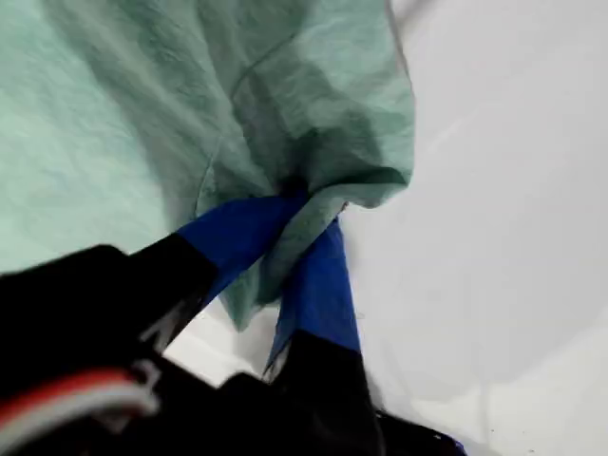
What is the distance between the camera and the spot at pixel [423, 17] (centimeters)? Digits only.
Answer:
12.4
